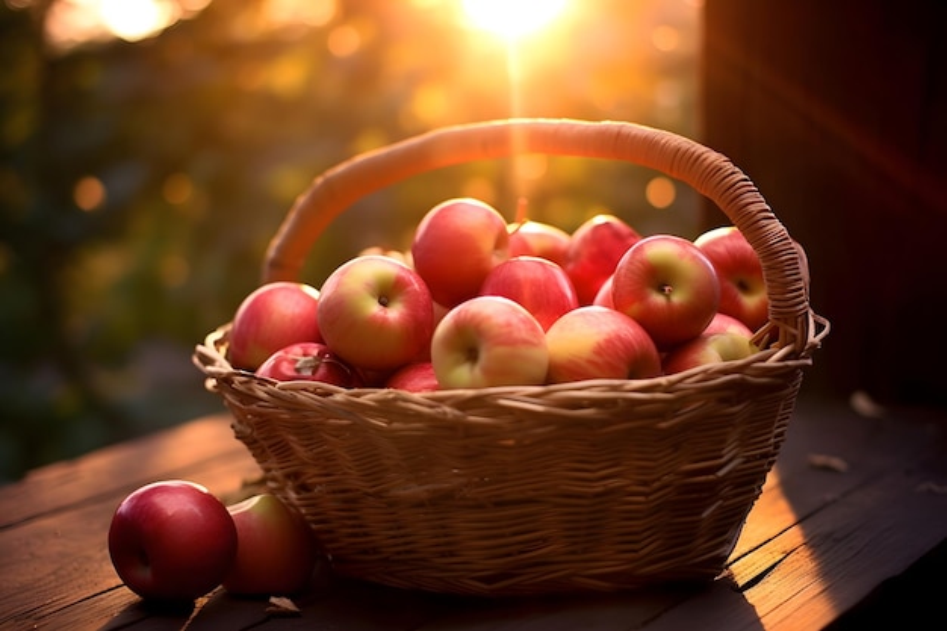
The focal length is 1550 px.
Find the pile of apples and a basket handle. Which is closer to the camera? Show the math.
Pile of apples: pixel (509, 307), depth ≈ 86.6 cm
Basket handle: pixel (577, 146), depth ≈ 100.4 cm
Comparison: 86.6 < 100.4
Closer to the camera: pile of apples
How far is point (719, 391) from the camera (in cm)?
83.1
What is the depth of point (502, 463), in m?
0.833
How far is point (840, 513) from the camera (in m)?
1.048
